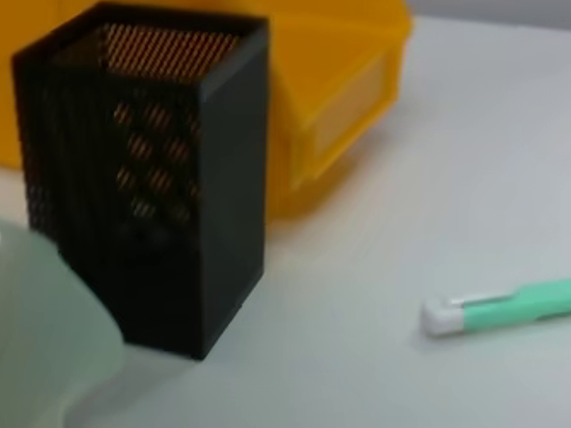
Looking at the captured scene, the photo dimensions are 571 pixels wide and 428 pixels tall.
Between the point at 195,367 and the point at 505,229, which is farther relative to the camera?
the point at 505,229

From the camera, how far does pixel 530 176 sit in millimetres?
528

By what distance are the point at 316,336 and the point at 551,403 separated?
8.7cm

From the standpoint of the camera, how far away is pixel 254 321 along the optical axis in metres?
0.408

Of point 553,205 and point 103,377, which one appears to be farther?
point 553,205

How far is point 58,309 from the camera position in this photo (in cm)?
32.0

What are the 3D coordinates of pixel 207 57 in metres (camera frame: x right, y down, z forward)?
(-0.030, -0.060, 0.400)

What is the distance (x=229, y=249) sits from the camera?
38.6 cm

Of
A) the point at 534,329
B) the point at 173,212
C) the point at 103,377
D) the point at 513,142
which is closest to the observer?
the point at 103,377

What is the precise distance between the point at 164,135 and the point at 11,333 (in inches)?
3.23

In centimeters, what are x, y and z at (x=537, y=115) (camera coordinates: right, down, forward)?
(13.7, -5.4, 59.7)

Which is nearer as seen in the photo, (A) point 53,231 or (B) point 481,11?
(A) point 53,231

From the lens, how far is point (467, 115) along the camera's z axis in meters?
0.597

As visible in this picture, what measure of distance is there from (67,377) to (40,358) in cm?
1.6

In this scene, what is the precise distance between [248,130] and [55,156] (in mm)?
71

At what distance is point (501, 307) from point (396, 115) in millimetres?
214

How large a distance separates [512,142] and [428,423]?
0.245 metres

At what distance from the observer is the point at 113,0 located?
17.35 inches

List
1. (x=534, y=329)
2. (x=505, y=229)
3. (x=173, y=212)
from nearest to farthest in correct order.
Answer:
(x=173, y=212) → (x=534, y=329) → (x=505, y=229)

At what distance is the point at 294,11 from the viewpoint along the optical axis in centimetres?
54.6

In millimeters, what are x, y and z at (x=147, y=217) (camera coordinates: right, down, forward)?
(-48, 1, 359)

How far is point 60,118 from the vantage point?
352mm

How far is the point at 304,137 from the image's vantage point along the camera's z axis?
1.423ft
